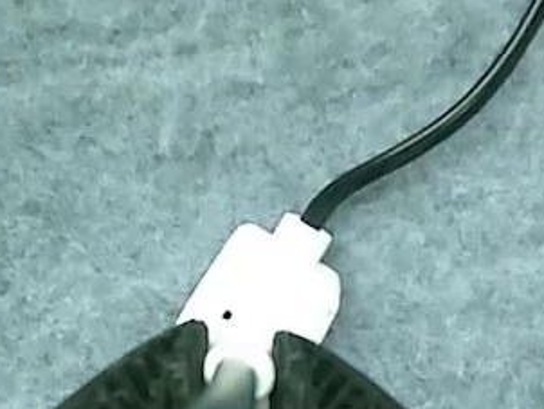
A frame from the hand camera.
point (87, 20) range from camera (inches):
7.2
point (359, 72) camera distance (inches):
6.9
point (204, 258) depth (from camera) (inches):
7.5
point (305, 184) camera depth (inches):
7.2
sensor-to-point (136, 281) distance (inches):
7.6
